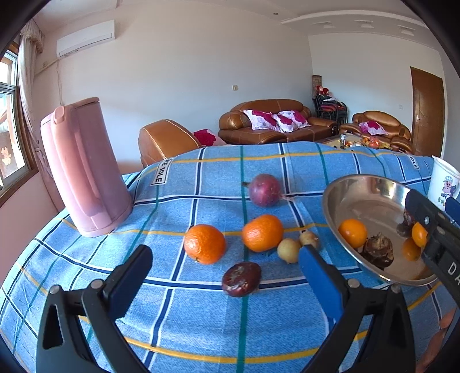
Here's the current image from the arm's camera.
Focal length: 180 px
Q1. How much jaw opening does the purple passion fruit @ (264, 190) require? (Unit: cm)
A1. I'd say 5.0 cm.

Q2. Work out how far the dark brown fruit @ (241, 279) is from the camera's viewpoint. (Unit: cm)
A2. The dark brown fruit @ (241, 279) sits about 14.3 cm away.

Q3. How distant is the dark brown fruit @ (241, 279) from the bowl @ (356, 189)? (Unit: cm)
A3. Close to 25.2 cm.

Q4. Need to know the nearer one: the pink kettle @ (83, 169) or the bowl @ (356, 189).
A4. The pink kettle.

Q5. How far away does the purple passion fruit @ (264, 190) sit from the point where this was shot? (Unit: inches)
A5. About 9.7 in from the camera.

